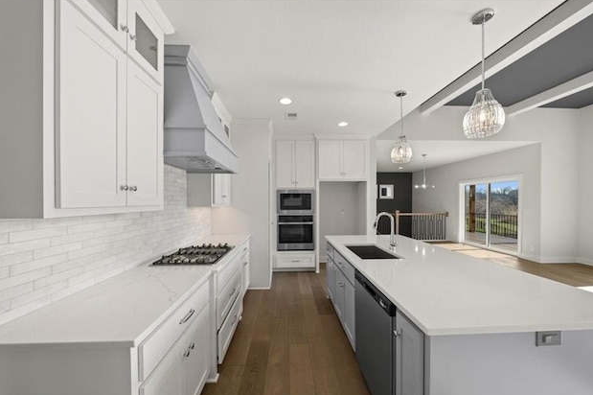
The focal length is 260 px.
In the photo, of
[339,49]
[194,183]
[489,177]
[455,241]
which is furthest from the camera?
[455,241]

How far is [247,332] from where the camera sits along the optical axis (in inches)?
107

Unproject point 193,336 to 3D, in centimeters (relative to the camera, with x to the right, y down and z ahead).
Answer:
(-62, 84, 156)

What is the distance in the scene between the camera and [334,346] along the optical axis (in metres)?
2.43

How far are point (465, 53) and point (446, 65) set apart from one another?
0.66 ft

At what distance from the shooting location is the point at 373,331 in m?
1.67

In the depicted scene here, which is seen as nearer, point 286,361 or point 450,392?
point 450,392

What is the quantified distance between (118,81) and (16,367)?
3.96 feet

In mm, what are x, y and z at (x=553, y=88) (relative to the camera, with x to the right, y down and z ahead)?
(4172, -1766, 4168)

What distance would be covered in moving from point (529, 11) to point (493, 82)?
9.16ft

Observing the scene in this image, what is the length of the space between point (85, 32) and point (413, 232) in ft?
32.2

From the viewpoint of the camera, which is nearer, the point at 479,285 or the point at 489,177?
the point at 479,285

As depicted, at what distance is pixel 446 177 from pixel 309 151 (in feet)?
19.0

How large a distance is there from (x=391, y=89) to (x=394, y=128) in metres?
2.56

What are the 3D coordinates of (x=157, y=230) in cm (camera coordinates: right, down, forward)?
(-122, 29, 228)

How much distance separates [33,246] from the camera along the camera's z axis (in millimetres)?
1151

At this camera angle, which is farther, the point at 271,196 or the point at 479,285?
the point at 271,196

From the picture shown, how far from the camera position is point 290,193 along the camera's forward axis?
492 centimetres

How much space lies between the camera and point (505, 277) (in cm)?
162

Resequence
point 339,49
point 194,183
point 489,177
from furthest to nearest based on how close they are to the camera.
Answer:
point 489,177
point 194,183
point 339,49

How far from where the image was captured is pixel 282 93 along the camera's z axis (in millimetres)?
2949

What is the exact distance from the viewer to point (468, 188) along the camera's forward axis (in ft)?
25.5

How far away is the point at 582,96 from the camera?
15.2 feet
